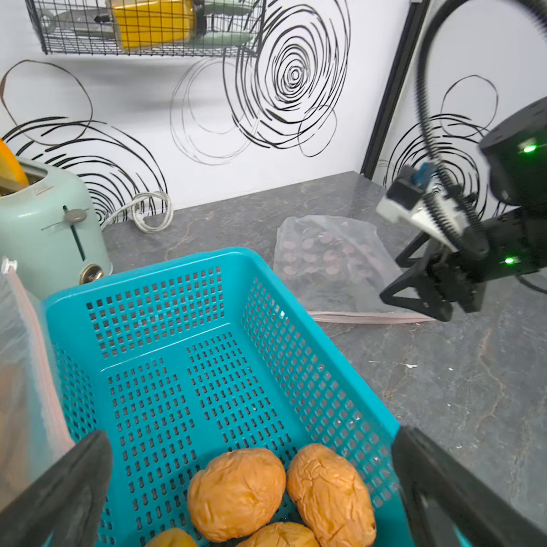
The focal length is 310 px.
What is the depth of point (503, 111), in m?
0.641
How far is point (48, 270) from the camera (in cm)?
38.3
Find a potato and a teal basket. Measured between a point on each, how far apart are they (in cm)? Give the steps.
Potato: pixel (329, 492), depth ≈ 25.1 cm
Teal basket: pixel (201, 367), depth ≈ 39.6 cm
Gap in the image plane ≈ 13.9 cm
Depth gap = 39.6 - 25.1 = 14.5 cm
Total distance = √(gap in the image plane² + depth gap²) = √(13.9² + 14.5²) = 20.1 cm
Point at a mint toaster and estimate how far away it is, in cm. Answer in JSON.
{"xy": [37, 224], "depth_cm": 35.4}
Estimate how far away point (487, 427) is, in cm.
37.1
